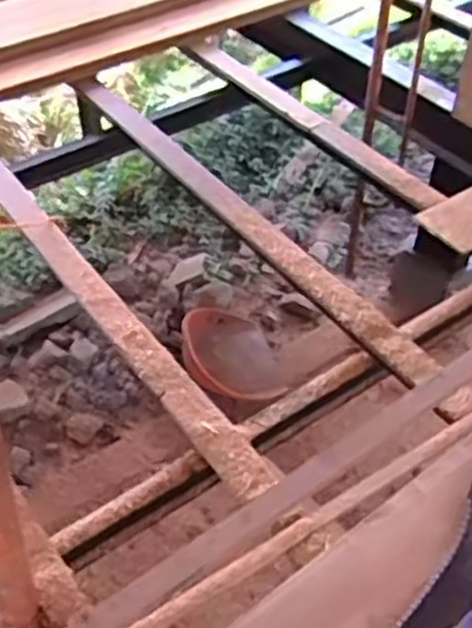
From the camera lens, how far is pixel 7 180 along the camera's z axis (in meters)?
2.174

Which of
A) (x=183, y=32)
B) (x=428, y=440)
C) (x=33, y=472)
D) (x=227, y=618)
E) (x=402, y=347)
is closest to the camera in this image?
(x=428, y=440)

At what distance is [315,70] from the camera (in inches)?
106.32

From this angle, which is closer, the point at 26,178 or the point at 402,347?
the point at 402,347

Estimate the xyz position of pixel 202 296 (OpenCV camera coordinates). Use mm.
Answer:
(-132, -72, 2952)

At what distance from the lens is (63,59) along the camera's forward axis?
2602mm

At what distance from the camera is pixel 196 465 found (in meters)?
1.664

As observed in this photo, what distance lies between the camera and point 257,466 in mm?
1582

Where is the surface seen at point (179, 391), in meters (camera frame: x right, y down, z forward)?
(-0.129, 0.173, 1.722)

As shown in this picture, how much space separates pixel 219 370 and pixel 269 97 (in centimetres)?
96.0

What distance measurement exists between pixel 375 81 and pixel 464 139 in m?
0.372

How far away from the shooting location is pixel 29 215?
2.098 m

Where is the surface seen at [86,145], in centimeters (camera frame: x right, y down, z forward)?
(-50.8, -57.4, 253.6)

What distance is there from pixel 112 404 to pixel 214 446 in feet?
3.720

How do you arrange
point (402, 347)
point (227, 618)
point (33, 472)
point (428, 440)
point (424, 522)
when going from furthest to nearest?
point (33, 472) → point (227, 618) → point (402, 347) → point (428, 440) → point (424, 522)

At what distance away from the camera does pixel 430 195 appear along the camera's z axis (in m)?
2.139

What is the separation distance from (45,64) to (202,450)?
1.635m

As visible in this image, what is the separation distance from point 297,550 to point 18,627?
0.745 m

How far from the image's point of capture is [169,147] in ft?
7.408

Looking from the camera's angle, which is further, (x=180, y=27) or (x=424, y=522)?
(x=180, y=27)

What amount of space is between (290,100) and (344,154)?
10.14 inches

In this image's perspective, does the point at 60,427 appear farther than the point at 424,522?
Yes

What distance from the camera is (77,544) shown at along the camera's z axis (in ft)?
5.102
